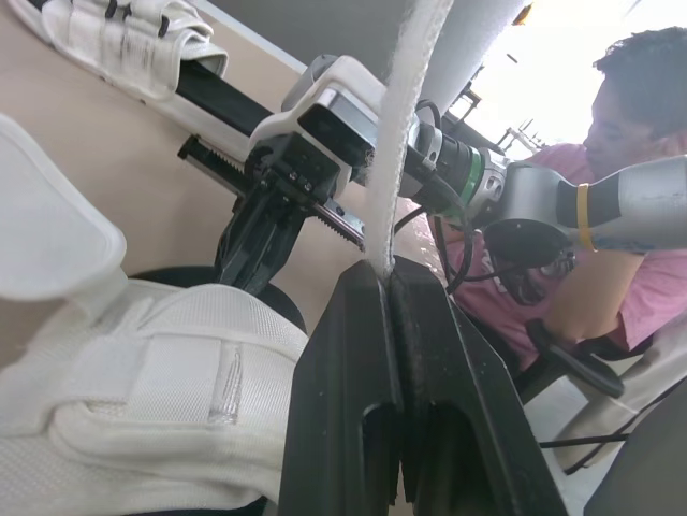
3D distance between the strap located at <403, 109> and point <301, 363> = 5 centimetres
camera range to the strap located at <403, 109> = 7 centimetres
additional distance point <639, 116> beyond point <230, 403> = 57 centimetres
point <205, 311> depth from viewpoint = 16 centimetres
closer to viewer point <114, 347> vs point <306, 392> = point <306, 392>
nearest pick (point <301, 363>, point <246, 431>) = point <301, 363>
